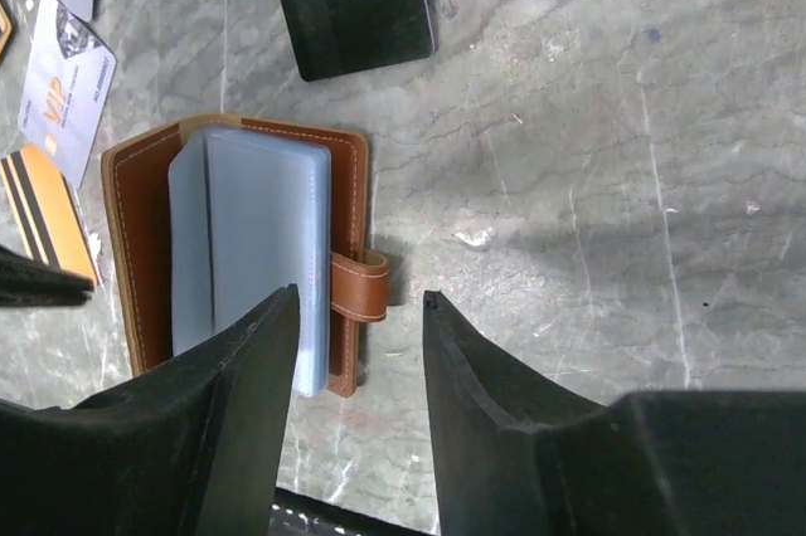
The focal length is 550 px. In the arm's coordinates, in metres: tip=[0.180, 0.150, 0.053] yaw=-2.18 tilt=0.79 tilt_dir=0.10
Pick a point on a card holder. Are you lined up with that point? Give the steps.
Card holder: pixel (136, 159)
Where the gripper would land if lowered vertically: (436, 254)
Offset right in the picture: about -0.066 m
Offset up in the picture: about 0.035 m
Picture right, in the arm's axes = (cos(yaw), sin(yaw)) = (cos(-2.18), sin(-2.18)) = (-0.572, -0.820)
Picture up, in the arm's axes = (-sin(yaw), cos(yaw)) = (0.820, -0.572)
Move = offset right * picture right + offset up * picture up = -0.066 * (-0.572, -0.820) + 0.035 * (0.820, -0.572) = (0.066, 0.034) m
Goal = tip + move = (0.180, 0.150) + (0.066, 0.034) = (0.246, 0.184) m
Length of the move = sqrt(0.066^2 + 0.034^2) = 0.074 m
Lined up (within 0.02 m)? 0.074 >= 0.02, so no
